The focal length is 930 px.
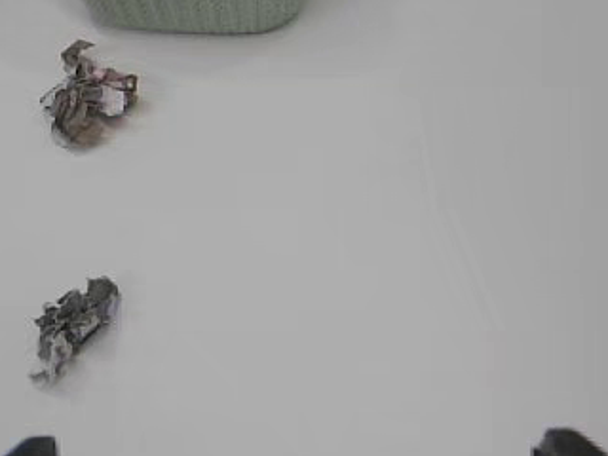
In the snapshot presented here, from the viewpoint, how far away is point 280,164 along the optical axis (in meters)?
0.459

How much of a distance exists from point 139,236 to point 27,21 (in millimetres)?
172

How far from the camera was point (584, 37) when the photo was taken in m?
0.508

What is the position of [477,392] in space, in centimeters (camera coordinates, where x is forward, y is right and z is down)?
(37.8, 7.1, 6.7)

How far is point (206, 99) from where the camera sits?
0.488m

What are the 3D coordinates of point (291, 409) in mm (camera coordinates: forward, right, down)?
(375, -5, 74)

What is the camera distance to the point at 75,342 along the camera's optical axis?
38.7cm

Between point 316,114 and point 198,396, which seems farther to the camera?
point 316,114

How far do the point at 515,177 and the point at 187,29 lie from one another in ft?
0.644

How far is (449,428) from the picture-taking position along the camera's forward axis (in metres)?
0.368

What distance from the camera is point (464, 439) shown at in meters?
0.365

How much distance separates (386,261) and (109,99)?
162 mm

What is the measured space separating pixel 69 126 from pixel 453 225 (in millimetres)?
192

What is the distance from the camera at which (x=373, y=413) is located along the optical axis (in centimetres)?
37.3

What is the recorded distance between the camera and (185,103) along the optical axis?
1.596 feet

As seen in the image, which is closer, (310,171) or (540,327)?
(540,327)

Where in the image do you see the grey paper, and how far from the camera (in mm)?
(75, 323), 383 mm

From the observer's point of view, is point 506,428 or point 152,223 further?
point 152,223
